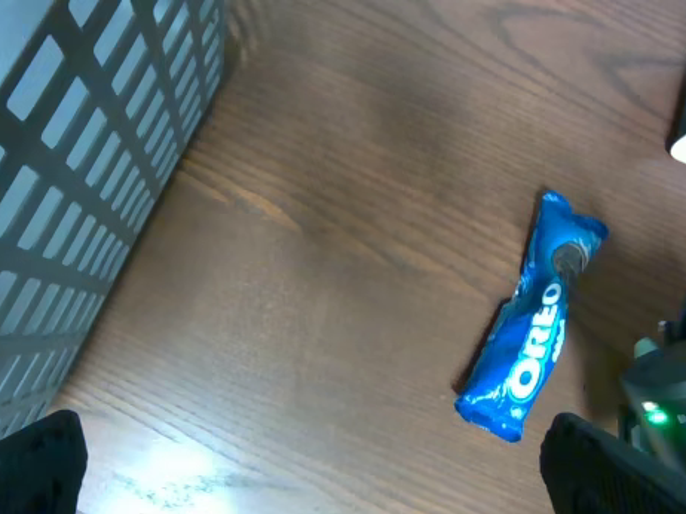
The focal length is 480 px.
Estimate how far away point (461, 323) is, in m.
0.383
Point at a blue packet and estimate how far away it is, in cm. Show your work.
Pixel: (520, 354)
Edges: (486, 428), (577, 215)
Span in the image = sqrt((577 - 486)**2 + (428 - 215)**2) = 232 px
Physical span ~ 17.9 cm
Distance = focal length * physical span / span in the image = 480 * 17.9 / 232 = 37.0 cm
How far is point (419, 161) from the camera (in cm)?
40.0
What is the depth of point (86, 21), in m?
0.166
